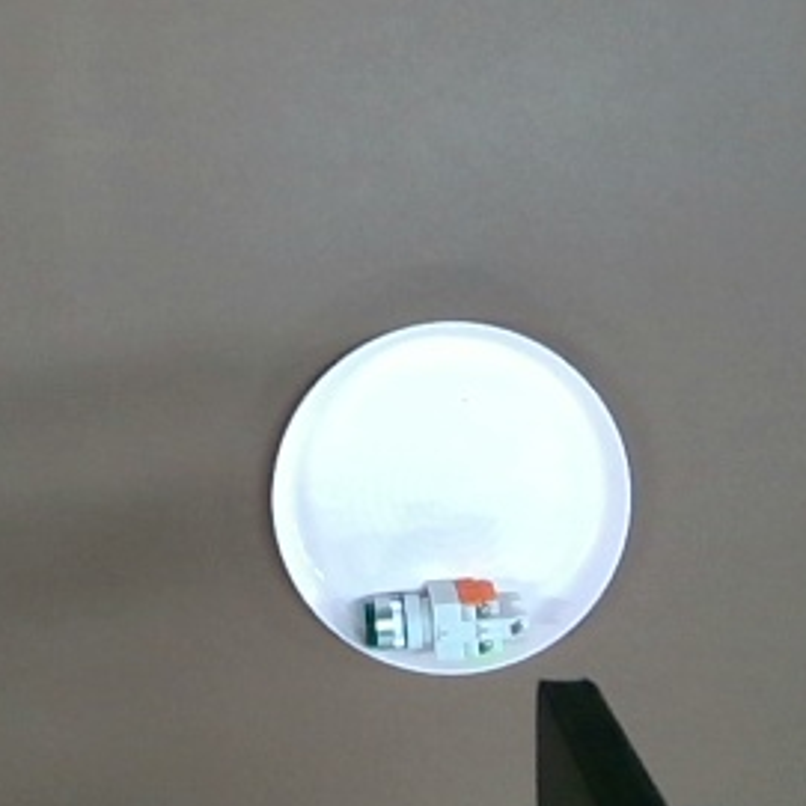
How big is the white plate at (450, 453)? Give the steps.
Physical size ~ 18.3 cm
Edge pixels: (275, 498), (629, 498)
Size in pixels = 629 - 275 = 354 px
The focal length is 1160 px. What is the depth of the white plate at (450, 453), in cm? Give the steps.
Distance = focal length * physical size / size in pixels = 1160 * 18.3 / 354 = 60.0 cm
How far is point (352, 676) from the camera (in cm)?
61.7
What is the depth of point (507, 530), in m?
0.608
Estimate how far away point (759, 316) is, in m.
0.601
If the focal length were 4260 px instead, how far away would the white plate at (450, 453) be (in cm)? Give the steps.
Distance = focal length * physical size / size in pixels = 4260 * 18.3 / 354 = 220.2 cm
